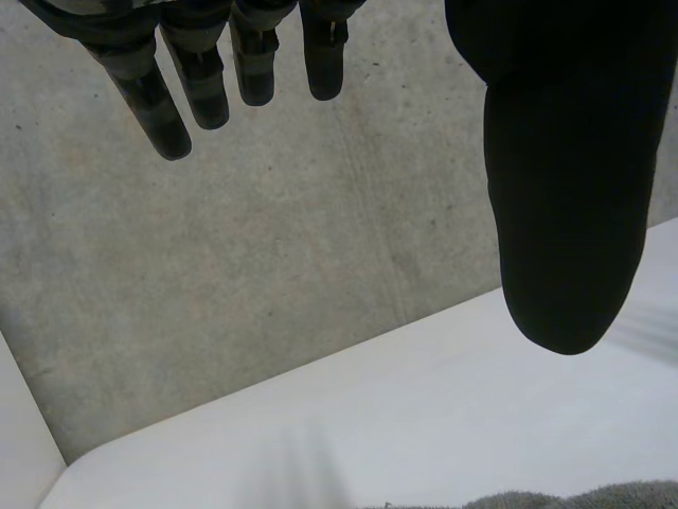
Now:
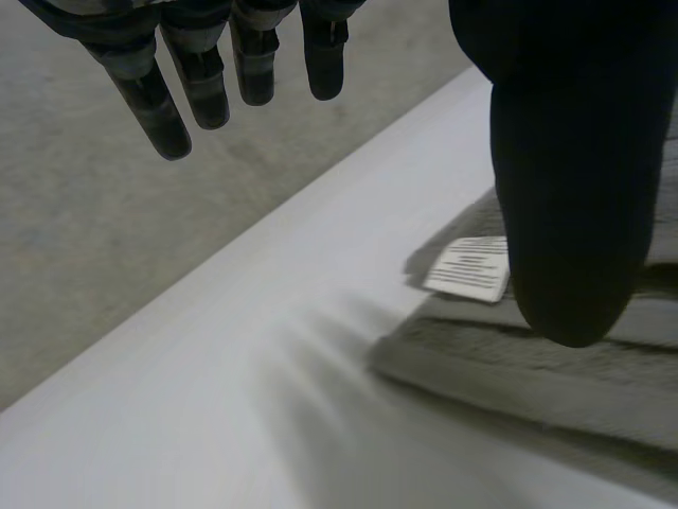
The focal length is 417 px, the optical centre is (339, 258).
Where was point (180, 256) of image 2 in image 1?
[319, 340]
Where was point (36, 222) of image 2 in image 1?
[217, 279]
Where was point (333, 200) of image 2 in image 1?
[481, 339]
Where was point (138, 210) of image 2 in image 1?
[298, 290]
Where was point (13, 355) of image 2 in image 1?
[159, 386]
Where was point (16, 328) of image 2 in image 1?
[170, 363]
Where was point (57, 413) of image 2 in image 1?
[184, 460]
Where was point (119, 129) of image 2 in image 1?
[307, 219]
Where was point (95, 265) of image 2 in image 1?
[248, 328]
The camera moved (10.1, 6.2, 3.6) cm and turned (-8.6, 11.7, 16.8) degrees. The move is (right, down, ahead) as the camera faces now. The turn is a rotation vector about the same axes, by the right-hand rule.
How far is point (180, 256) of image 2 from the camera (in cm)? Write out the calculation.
Match in image 1: (319, 340)
Lens distortion: small
With the camera's turn undone = (319, 340) rotated by (8.6, -11.7, -16.8) degrees = (250, 293)
Parallax in x = 250 − 180 = 70 px
Pixels from centre = 250 − 339 = -89 px
Depth = (focal length × move right − pixels from centre × move ahead) ÷ parallax = (417 × 10.1 − (-89) × 3.6) ÷ 70 = (4211.7 − (-320.4)) ÷ 70 = 4532.1 ÷ 70 = 64.7 cm
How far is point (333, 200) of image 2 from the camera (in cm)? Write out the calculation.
Match in image 1: (481, 339)
Lens distortion: small
With the camera's turn undone = (481, 339) rotated by (8.6, -11.7, -16.8) degrees = (398, 244)
Parallax in x = 398 − 333 = 65 px
Pixels from centre = 398 − 339 = 59 px
Depth = (focal length × move right − pixels from centre × move ahead) ÷ parallax = (417 × 10.1 − 59 × 3.6) ÷ 65 = (4211.7 − 212.4) ÷ 65 = 3999.3 ÷ 65 = 61.5 cm
